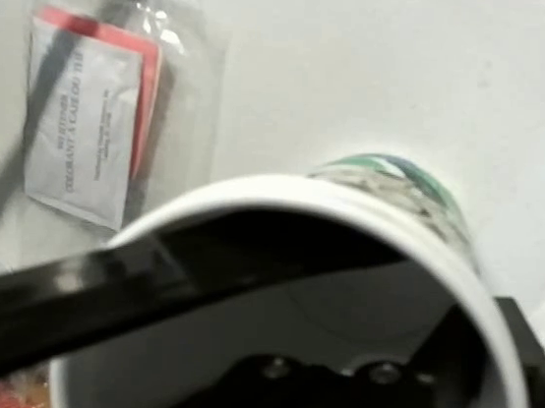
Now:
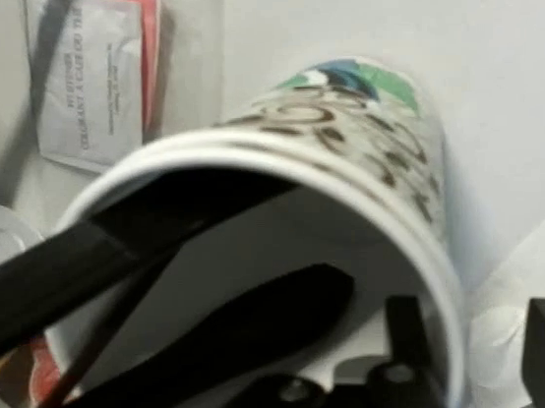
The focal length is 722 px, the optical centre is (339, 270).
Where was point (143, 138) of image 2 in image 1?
[128, 187]
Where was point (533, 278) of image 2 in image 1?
hidden
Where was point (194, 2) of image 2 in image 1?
[195, 59]
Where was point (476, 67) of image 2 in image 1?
[470, 154]
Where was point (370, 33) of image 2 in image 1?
[367, 109]
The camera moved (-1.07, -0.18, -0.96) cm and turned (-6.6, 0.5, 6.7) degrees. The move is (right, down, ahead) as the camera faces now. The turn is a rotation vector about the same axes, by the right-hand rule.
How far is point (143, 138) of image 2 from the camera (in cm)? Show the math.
Same point in image 1: (128, 187)
Lens distortion: small
Without the rotation = (128, 187) rotated by (6.6, -0.5, -6.7) degrees = (104, 127)
Disparity in x = 104 - 143 = -39 px
Pixels from centre = 104 - 339 = -235 px
Depth = (focal length * move right - pixels from centre * move ahead) / disparity = (722 * (-1.07) - (-235) * (-0.96)) / (-39) = (-772.54 - 225.6) / (-39) = -998.14 / (-39) = 25.6 cm
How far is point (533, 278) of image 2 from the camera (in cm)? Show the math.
Same point in image 1: hidden, so can't triangulate
Estimated depth: about 26.1 cm
